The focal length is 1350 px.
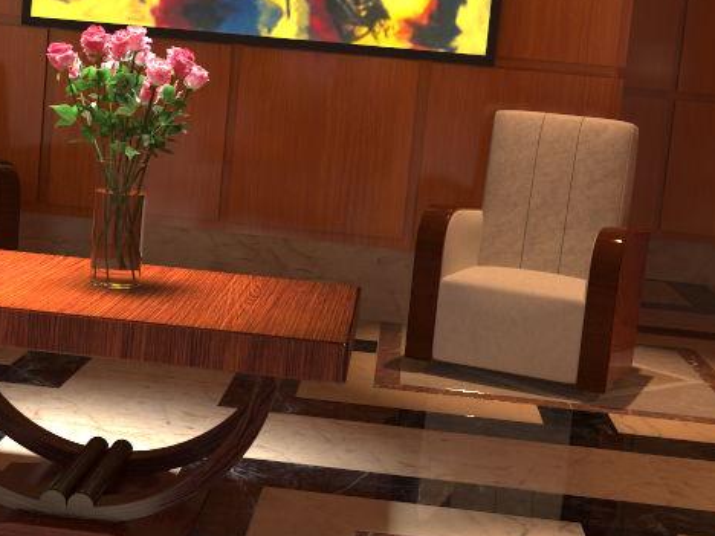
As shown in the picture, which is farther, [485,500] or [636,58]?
[636,58]

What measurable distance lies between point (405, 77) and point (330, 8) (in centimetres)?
43

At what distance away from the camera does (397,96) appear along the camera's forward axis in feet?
18.7

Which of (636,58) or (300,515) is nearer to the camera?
(300,515)

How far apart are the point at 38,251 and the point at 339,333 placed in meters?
3.37

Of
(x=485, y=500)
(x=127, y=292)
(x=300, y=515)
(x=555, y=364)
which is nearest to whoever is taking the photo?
(x=127, y=292)

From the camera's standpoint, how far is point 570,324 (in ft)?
15.6

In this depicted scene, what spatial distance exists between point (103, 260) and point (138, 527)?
0.60m

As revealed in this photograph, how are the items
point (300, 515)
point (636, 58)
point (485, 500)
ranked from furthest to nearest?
point (636, 58)
point (485, 500)
point (300, 515)

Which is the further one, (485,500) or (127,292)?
(485,500)

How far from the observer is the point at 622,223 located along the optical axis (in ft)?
16.8

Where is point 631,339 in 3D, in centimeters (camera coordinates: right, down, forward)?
(101, 26, 510)

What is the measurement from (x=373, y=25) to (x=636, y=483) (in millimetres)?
2466

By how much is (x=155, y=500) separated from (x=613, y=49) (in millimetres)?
3390

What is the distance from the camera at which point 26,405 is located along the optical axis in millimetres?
3985

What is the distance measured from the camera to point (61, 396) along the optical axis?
4129mm

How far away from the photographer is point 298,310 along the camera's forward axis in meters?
3.02

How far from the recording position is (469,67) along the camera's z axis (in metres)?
5.66

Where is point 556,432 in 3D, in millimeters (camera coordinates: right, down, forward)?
(622, 516, 4308)

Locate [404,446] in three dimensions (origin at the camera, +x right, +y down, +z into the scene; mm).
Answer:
(133, 519, 3972)

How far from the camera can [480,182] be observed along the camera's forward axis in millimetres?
5728

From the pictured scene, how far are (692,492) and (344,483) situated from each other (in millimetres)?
992

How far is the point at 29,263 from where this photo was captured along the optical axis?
3.29m
